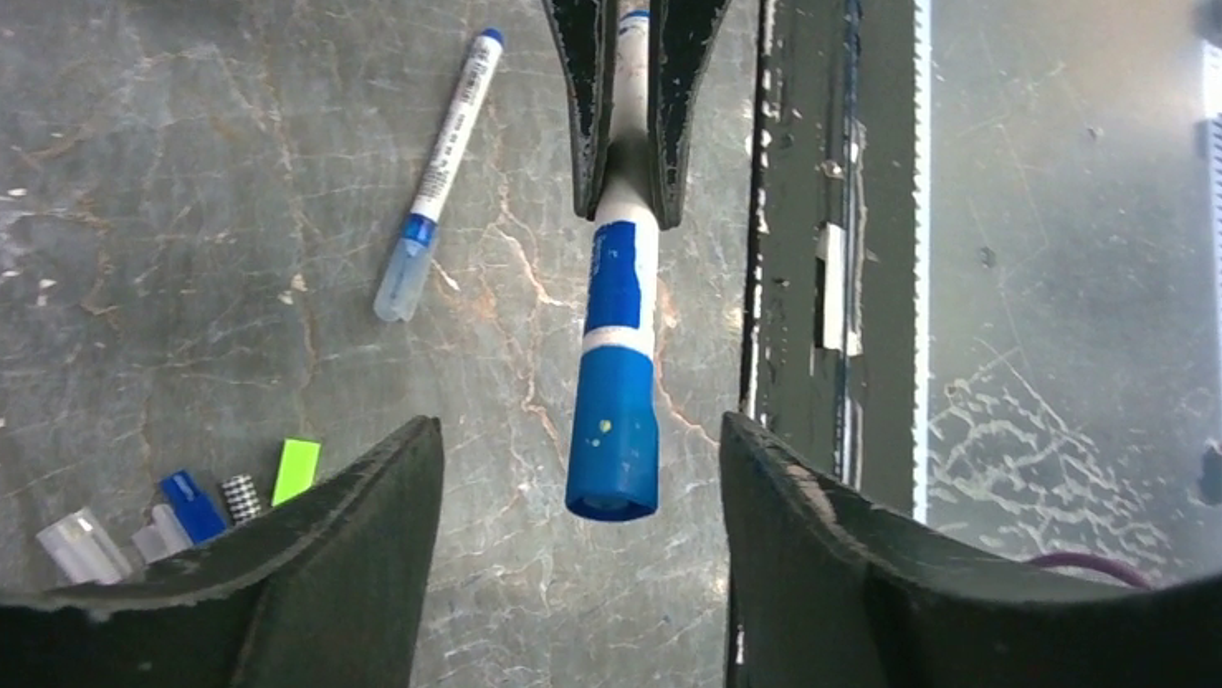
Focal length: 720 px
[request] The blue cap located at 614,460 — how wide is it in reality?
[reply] 15 millimeters.
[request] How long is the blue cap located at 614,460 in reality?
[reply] 33 millimeters.
